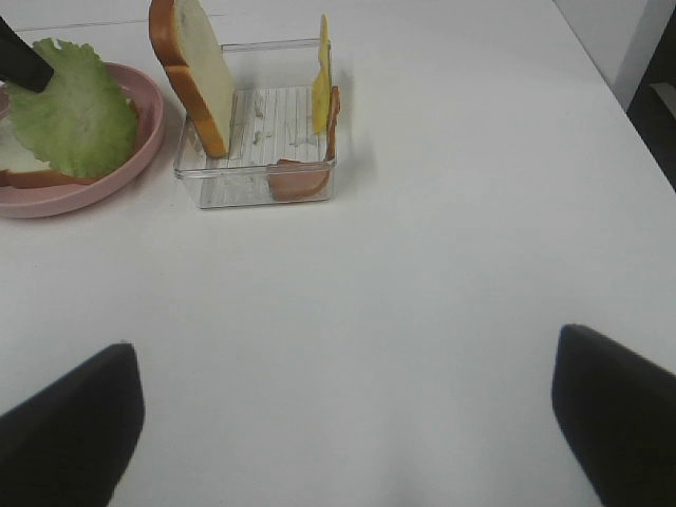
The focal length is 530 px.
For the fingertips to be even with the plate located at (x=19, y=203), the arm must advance 31.9 cm.
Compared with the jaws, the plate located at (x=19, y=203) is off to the left.
